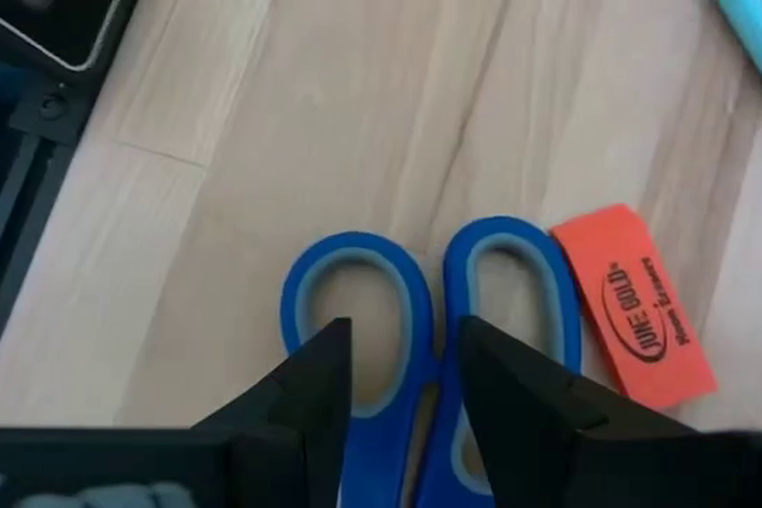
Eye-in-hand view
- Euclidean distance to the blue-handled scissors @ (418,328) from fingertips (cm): 0.6
